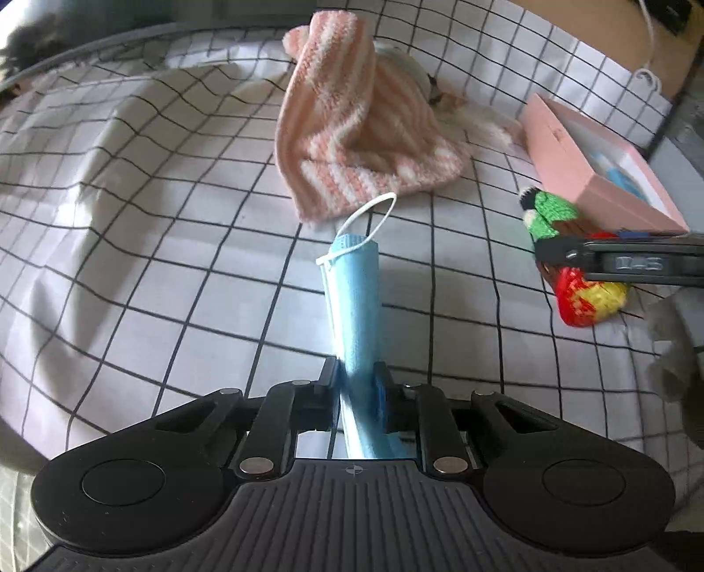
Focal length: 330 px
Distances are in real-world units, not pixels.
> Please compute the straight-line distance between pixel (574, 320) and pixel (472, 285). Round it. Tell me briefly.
Straight line: 8 centimetres.
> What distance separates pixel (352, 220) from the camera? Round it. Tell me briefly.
About 24 centimetres.
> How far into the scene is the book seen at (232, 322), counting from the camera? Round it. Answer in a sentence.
This photo doesn't show any book.
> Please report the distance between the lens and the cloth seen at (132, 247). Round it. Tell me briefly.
20 centimetres, roughly.
